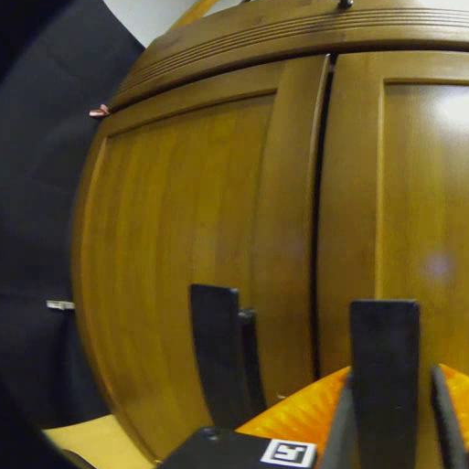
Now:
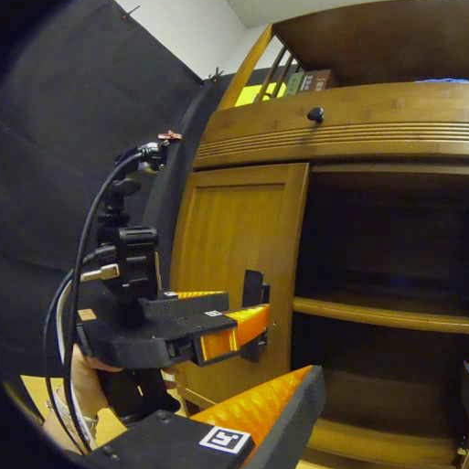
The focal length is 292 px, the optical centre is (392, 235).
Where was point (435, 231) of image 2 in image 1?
hidden
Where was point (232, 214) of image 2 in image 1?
[163, 166]
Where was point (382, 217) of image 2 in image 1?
hidden
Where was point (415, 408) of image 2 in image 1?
out of view
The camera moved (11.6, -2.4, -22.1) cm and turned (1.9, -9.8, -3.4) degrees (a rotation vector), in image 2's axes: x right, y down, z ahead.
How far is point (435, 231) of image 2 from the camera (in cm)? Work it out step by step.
In image 1: hidden, so can't triangulate
Depth by eye ≈ 66.9 cm
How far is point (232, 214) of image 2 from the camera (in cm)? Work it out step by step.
In image 1: (163, 166)
Lens distortion: too large to triangulate
Depth by eye ≈ 41.5 cm
